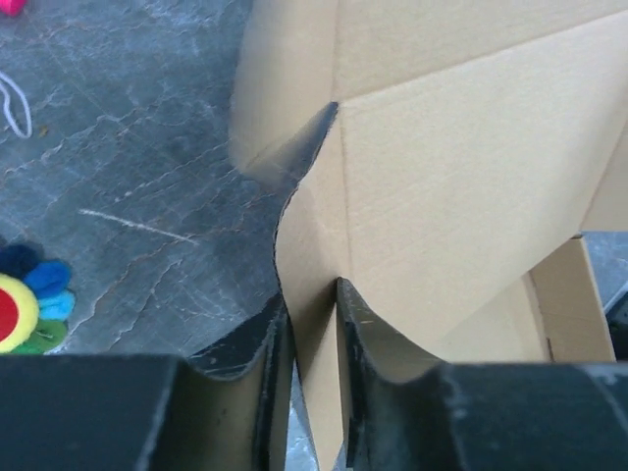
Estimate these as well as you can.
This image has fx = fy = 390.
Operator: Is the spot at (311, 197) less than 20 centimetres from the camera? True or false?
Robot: True
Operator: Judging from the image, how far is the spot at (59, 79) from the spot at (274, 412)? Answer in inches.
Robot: 9 inches
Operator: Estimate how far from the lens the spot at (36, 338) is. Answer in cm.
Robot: 19 centimetres
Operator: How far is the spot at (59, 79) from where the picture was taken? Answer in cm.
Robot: 21 centimetres
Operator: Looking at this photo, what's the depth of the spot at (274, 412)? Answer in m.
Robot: 0.08 metres
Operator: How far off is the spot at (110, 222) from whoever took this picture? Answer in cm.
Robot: 22 centimetres
